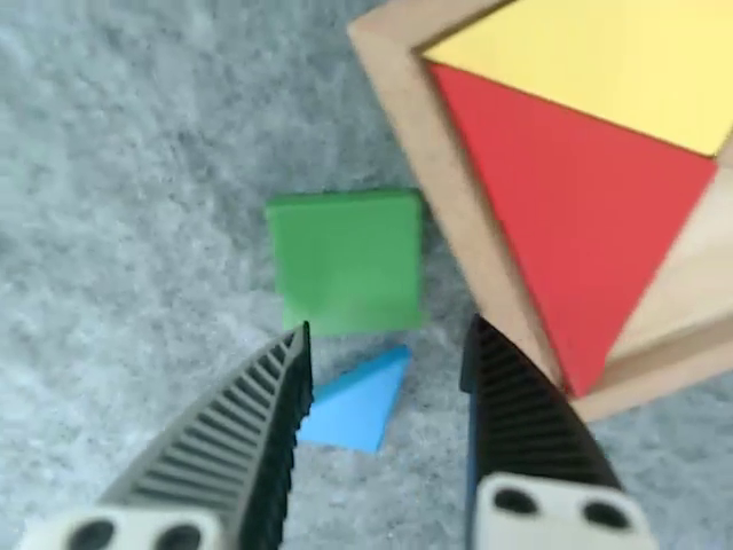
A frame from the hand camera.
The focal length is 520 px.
In this image, the depth of the small light-blue triangle at (361, 401) is roughly 0.136m.
The camera is separated from the green square at (349, 261) by 0.118m.
Comparing how far pixel (40, 440) and pixel (278, 133) are from the camera, the nearer is pixel (278, 133).
A string stretched from the small light-blue triangle at (361, 401) to pixel (40, 440) would measure 0.094m.
